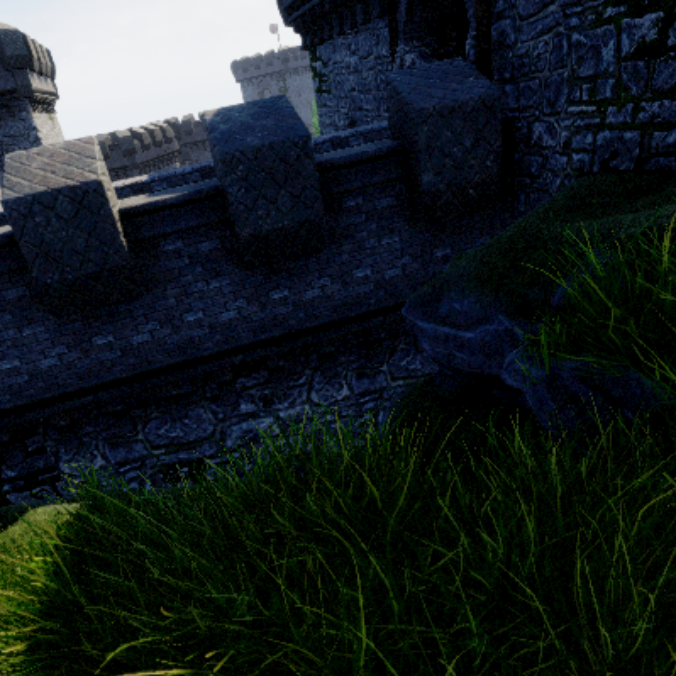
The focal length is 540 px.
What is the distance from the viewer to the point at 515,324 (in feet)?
15.9

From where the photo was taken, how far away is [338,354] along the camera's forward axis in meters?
10.7

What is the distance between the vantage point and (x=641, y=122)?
7.29m

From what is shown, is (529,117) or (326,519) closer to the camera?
(326,519)

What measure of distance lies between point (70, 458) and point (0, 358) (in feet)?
7.97

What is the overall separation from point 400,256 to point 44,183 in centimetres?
566

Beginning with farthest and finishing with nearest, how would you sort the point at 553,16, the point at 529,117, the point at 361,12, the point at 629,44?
1. the point at 361,12
2. the point at 529,117
3. the point at 553,16
4. the point at 629,44

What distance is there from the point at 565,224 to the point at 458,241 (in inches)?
163

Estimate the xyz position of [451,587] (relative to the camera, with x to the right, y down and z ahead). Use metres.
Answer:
(0.56, 1.24, 2.59)

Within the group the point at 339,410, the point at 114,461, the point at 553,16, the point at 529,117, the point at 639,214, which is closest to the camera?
the point at 639,214

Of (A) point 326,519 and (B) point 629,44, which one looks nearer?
(A) point 326,519

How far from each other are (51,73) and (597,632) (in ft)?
157

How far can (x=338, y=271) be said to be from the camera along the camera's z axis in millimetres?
9562

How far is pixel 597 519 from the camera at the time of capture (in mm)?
2691

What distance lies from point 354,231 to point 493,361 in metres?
4.83

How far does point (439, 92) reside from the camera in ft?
29.0

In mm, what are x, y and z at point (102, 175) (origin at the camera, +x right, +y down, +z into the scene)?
(-3306, -2225, 7667)

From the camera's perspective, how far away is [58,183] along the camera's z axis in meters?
7.44

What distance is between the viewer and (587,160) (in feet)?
27.2

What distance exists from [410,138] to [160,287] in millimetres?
4572

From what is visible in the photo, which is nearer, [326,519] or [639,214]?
[326,519]

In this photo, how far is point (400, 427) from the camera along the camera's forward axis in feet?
19.2

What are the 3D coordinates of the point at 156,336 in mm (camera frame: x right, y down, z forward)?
(-3058, 6, 8957)
